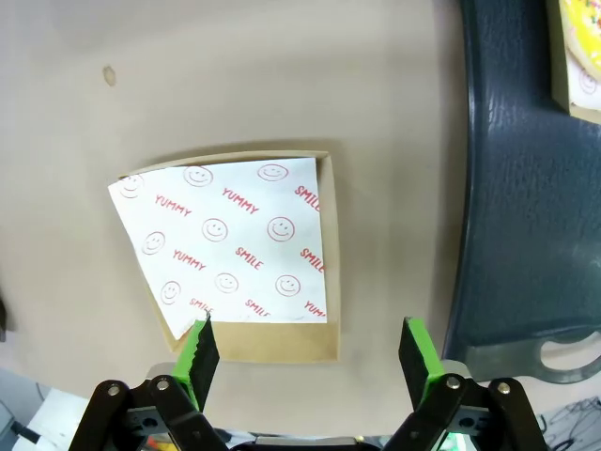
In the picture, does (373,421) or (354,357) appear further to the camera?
(373,421)

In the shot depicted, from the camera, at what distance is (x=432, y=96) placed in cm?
18.2

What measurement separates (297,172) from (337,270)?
75mm

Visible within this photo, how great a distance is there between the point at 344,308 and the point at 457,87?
0.556 feet

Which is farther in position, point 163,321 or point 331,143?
point 163,321

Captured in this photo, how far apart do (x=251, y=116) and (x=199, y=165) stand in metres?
0.04

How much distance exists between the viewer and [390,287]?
0.23m

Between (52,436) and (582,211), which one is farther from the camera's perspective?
(52,436)

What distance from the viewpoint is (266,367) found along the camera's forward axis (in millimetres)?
279

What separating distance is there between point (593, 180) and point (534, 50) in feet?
0.34

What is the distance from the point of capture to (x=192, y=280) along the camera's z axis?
24.4cm

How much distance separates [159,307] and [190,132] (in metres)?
0.13

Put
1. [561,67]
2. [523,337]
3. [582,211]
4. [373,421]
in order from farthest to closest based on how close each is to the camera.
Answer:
[373,421]
[523,337]
[582,211]
[561,67]

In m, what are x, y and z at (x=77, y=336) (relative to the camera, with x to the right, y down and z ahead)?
(-0.241, 0.111, 0.302)

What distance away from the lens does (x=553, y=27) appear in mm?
134

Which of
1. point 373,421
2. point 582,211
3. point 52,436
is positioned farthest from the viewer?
point 52,436

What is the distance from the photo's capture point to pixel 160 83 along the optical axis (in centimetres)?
19.5

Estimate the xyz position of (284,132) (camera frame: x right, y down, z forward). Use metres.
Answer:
(-0.011, -0.061, 0.202)

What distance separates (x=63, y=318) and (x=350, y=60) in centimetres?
35.8

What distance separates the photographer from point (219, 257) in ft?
0.78

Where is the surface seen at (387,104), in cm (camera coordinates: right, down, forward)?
(5.1, -7.6, 18.8)

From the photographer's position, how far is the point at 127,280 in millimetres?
260

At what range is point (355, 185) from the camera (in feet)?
0.69
